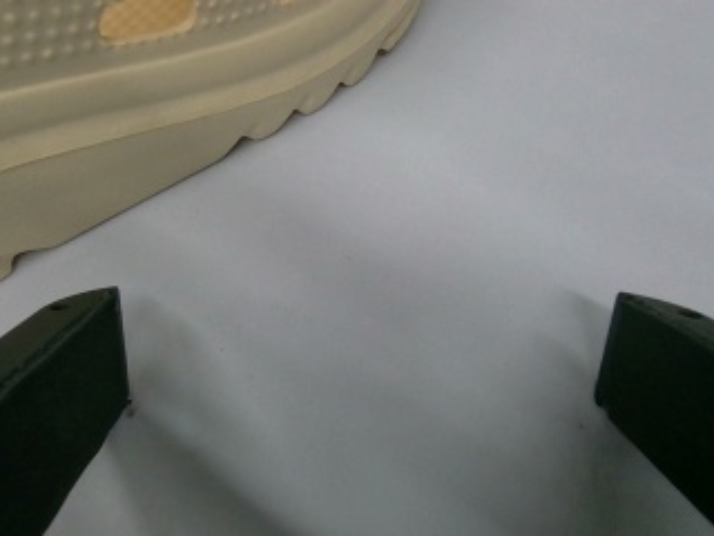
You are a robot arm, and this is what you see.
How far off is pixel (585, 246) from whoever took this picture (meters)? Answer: 0.149 m
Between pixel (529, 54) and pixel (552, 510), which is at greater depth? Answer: Pixel (529, 54)
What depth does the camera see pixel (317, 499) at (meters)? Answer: 0.113 m
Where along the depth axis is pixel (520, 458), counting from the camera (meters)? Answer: 0.120 m
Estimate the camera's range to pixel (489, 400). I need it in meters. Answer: 0.126 m
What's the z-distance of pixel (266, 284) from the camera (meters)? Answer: 0.137 m
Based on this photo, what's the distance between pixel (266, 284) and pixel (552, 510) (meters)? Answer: 0.090 m
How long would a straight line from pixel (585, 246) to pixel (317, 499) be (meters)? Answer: 0.104 m
